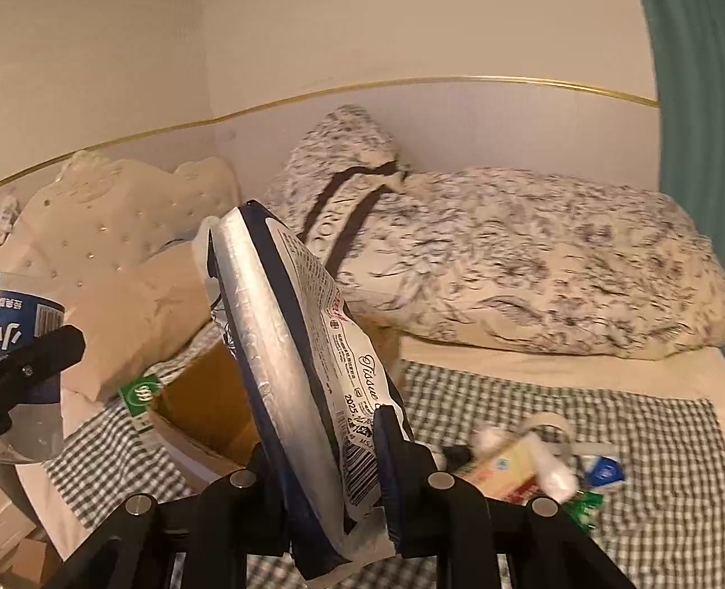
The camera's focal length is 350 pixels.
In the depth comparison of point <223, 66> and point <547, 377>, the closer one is point <547, 377>.
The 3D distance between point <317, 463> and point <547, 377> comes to 573 millimeters.
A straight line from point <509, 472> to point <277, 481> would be 353 millimeters long.
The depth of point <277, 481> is 74 millimeters.
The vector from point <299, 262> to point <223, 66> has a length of 1966 millimeters.
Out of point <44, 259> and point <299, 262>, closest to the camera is point <299, 262>.
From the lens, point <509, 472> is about 331 millimeters away.
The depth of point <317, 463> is 77 millimeters.
